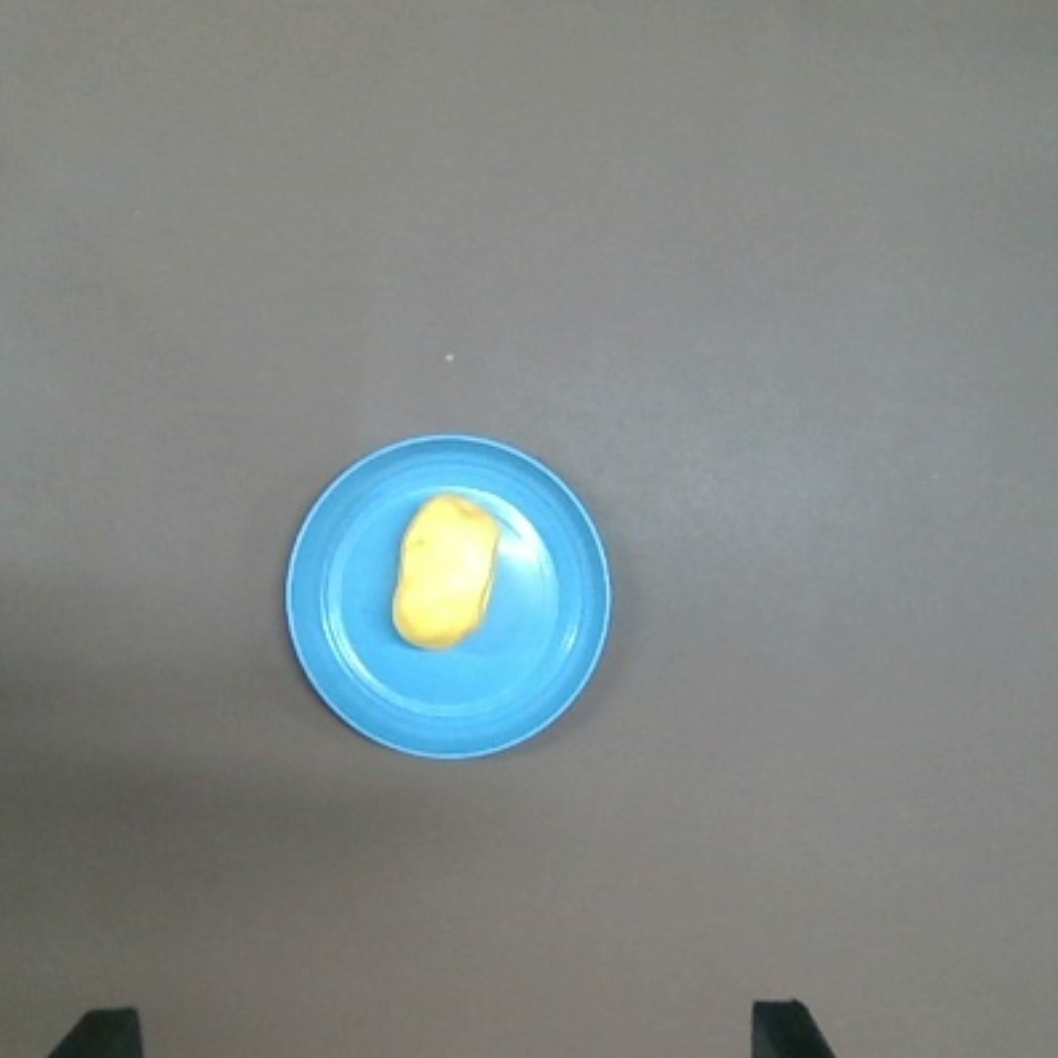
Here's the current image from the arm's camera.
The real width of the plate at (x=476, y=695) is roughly 20 cm.
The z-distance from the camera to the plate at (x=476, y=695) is 66 cm.
